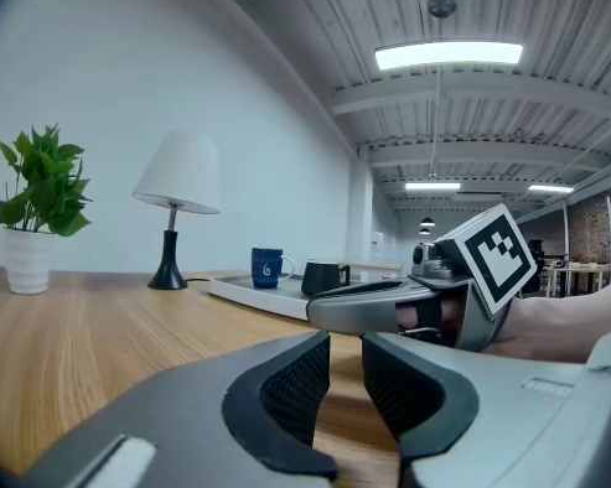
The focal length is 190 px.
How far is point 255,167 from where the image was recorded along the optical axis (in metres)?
1.456

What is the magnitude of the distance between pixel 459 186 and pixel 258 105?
4226mm

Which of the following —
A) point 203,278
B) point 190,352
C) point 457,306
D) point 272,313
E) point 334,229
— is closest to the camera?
point 457,306

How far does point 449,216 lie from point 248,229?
4.623 meters

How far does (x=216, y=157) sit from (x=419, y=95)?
2237mm

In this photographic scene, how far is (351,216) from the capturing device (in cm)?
293.2

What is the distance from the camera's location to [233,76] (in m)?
1.120

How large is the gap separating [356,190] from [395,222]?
2062mm

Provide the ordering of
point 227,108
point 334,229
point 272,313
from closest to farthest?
point 272,313 → point 227,108 → point 334,229

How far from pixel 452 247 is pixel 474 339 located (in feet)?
0.238

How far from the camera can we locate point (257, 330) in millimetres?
254

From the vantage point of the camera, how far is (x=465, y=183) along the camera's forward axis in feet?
10.635

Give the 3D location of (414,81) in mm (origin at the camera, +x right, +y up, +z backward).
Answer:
(1124, 1803, -1395)

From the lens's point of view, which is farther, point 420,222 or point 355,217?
point 420,222

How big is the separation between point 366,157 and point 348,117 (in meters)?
0.746

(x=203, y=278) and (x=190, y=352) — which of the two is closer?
(x=190, y=352)

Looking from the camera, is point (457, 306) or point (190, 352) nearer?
point (457, 306)

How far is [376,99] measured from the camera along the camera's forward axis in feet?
5.492

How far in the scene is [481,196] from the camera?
3.308m

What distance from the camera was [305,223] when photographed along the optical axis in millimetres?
2039

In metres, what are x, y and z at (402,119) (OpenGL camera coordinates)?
(1.389, 1.880, -2.205)

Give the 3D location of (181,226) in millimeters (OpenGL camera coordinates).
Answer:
(-748, 98, -1054)

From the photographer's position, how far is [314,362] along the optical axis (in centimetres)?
8.9
